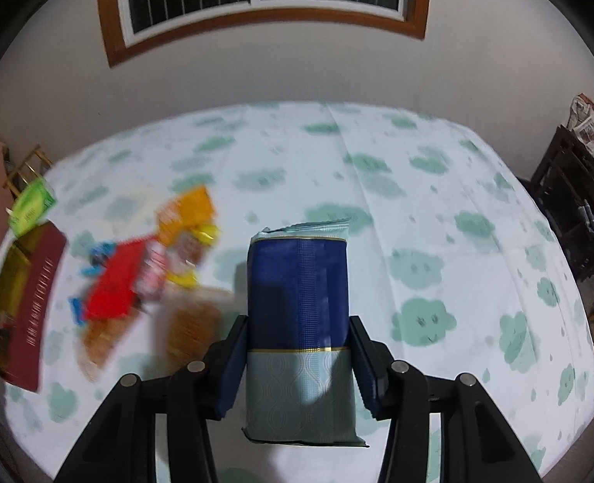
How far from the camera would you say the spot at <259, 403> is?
Depth: 7.8 centimetres.
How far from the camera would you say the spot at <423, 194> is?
Depth: 27.2 centimetres.
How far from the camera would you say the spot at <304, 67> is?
Depth: 88.0 centimetres.
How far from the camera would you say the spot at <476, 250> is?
Depth: 21.8 centimetres.
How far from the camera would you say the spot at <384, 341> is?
Depth: 16.6 centimetres.
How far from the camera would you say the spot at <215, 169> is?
Depth: 30.2 centimetres.
